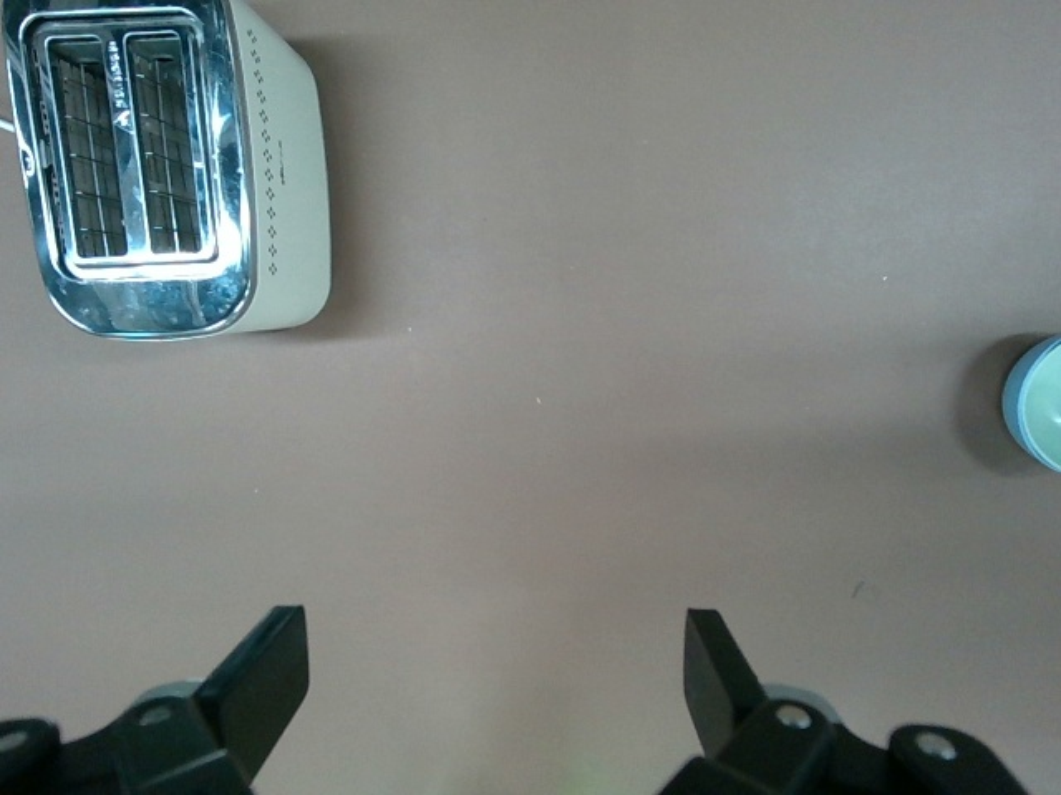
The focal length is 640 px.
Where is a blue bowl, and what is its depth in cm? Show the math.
Position in the image: (1033, 385)
Edges: (1031, 348), (1031, 456)
Size in the image = 456 - 348 = 108 px
Actual size ≈ 9.5 cm
Distance from the camera = focal length × actual size / size in the image = 640 × 9.5 / 108 = 56.3 cm
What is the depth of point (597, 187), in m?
0.576
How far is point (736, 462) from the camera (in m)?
0.613
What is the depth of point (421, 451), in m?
0.620
